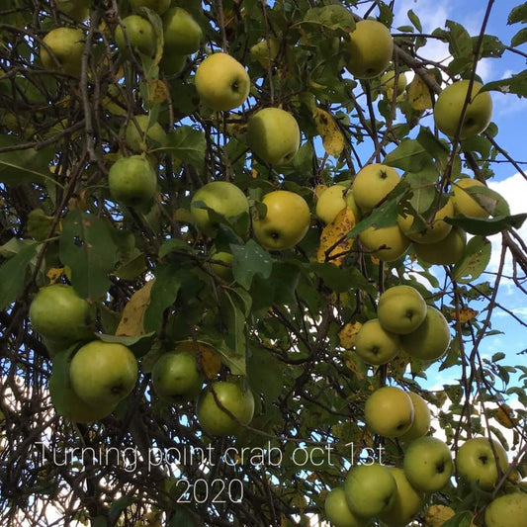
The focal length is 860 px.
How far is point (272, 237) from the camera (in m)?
0.940
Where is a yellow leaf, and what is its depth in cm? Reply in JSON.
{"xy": [336, 238], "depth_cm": 92.3}
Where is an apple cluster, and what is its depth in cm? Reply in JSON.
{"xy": [89, 353], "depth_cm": 76.6}
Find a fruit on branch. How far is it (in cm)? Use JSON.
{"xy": [103, 373], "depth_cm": 75.1}
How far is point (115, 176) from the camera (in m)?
0.769
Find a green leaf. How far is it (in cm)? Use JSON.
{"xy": [88, 253], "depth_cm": 76.6}
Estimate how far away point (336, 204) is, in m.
0.953
